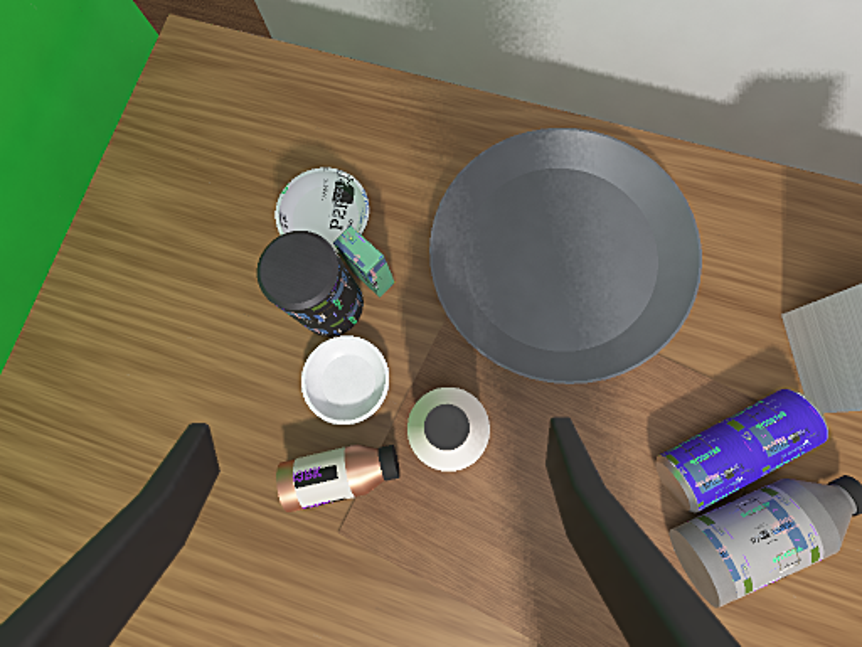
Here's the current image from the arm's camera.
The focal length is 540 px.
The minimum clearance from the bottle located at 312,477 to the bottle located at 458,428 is 2 centimeters.
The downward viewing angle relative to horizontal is 78°.
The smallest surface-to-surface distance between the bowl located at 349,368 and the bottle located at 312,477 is 2 centimeters.
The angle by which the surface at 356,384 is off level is 0°.
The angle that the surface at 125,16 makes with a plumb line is 0°.
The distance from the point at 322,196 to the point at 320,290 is 18 centimeters.
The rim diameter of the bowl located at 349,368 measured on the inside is 8 centimeters.
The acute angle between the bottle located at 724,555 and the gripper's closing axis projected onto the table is 22°.
